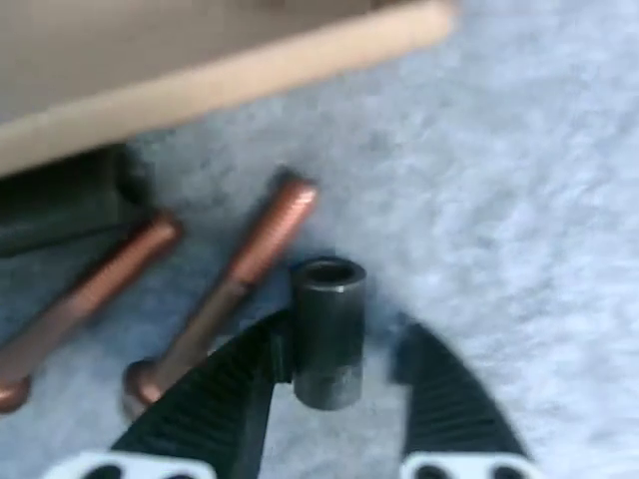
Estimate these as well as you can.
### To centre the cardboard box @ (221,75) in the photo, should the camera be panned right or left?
left

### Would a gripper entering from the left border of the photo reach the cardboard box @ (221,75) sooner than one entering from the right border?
yes

